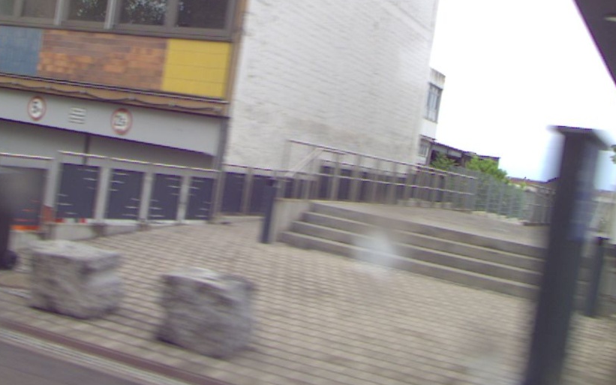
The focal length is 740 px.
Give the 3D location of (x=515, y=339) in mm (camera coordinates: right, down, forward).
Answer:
(2020, 1384, 7457)

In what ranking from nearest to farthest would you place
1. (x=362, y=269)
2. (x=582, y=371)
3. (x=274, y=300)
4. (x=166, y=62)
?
(x=582, y=371) → (x=274, y=300) → (x=362, y=269) → (x=166, y=62)

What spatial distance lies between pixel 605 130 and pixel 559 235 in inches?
24.9

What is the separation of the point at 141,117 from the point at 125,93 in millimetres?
550

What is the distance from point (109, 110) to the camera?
14.4m

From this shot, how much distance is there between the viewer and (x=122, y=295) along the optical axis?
6581mm

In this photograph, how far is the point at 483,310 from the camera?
865 centimetres

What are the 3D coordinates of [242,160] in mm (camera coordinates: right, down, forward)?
(-1213, -573, 13491)

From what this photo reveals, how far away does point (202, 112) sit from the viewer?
43.6 feet

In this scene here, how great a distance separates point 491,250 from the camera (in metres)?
10.9

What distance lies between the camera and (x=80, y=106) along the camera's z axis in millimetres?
14791

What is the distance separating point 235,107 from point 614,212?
6.46 m

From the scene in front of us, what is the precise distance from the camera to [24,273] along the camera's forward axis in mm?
7757

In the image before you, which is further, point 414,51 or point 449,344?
point 414,51

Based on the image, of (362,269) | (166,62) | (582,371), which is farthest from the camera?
(166,62)

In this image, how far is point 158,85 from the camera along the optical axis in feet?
45.0

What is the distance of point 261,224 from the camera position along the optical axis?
13.6 m

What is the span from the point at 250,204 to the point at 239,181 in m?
0.66

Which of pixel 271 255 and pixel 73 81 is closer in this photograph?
pixel 271 255

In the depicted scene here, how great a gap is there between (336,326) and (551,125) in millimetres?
3214

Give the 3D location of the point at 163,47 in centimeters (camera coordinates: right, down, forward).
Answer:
(-272, -261, 1369)

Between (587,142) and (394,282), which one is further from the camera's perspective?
(394,282)

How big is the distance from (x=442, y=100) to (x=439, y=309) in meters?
56.8
